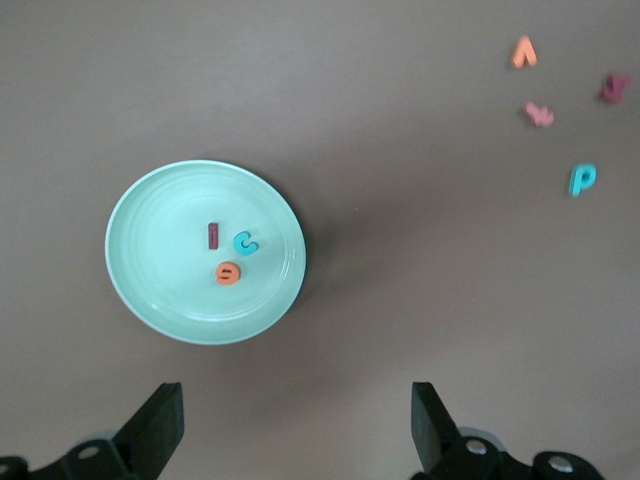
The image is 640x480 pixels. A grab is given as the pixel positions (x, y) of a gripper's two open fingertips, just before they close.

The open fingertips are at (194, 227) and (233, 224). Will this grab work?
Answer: Yes

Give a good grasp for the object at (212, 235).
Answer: [[213, 215], [215, 255]]

